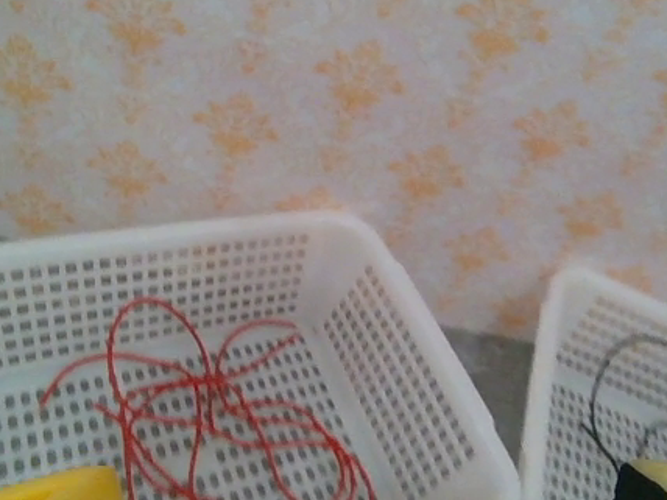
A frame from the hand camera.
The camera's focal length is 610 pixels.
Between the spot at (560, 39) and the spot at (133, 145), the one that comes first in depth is the spot at (560, 39).
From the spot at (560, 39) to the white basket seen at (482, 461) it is 27.0 cm.
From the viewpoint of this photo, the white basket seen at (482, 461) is 37.9 cm away.
